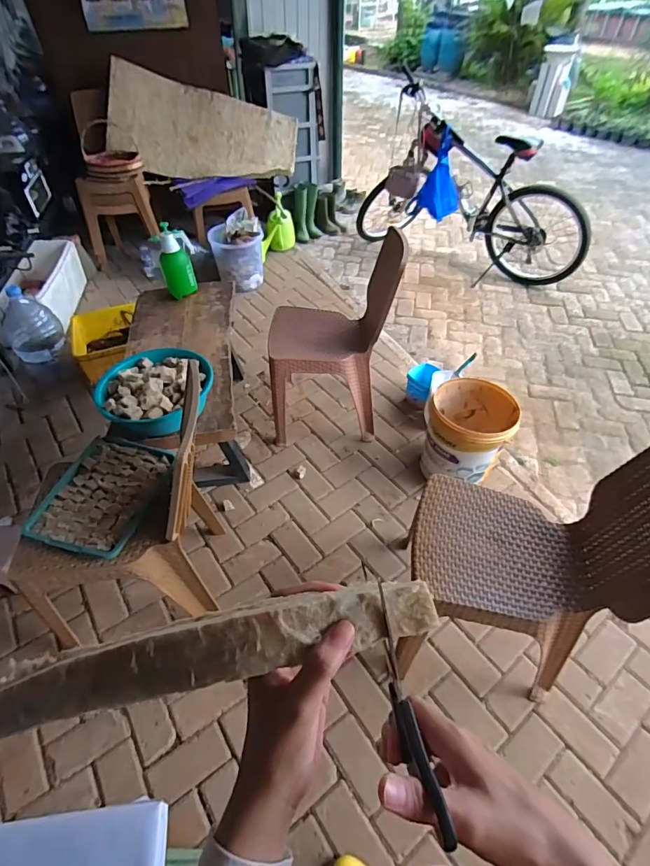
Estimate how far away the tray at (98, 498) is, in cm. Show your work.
Opposite edges: (132, 442), (65, 551)
True size ≈ 35.7 cm
Apparent size = √((132 − 65)² + (551 − 442)²) = 128 px
Focal length ≈ 440 px
Depth = focal length × true size ÷ apparent size = 440 × 35.7 ÷ 128 = 122.7 cm
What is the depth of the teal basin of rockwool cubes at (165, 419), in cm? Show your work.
Opposite edges: (93, 392), (209, 392)
True size ≈ 38.2 cm
Apparent size = 209 − 93 = 116 px
Depth = focal length × true size ÷ apparent size = 440 × 38.2 ÷ 116 = 144.9 cm
